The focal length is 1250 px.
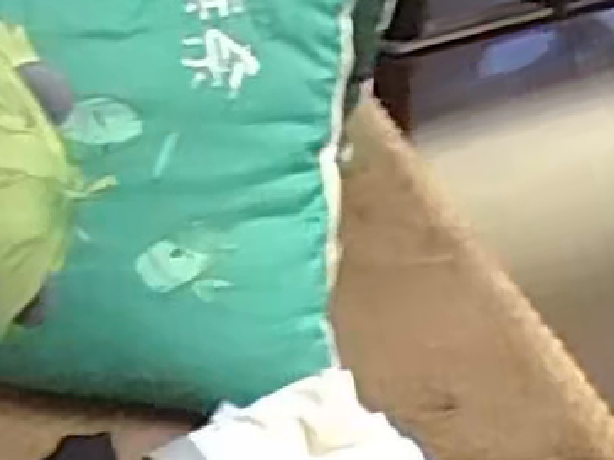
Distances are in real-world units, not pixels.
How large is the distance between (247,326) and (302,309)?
0.128ft

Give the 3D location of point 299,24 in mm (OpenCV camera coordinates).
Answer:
(-6, -132, 816)

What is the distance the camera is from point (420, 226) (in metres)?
0.967

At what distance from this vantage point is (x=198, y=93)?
2.573 feet

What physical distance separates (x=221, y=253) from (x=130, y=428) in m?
0.135

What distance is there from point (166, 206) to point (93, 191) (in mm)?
47

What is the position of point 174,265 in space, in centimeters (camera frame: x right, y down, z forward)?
(-8.4, 2.2, 78.7)

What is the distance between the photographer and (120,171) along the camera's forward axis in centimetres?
77.9

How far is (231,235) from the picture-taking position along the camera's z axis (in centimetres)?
79.9

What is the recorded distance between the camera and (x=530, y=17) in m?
1.532

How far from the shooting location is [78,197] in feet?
2.545

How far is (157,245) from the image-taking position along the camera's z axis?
2.571 feet

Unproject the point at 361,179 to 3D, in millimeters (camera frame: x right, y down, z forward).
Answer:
(42, -40, 1005)

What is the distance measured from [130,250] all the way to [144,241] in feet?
0.033

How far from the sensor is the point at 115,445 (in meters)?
0.807

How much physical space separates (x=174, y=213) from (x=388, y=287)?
0.675ft

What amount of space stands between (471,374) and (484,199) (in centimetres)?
74.5

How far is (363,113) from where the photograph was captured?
103.7cm
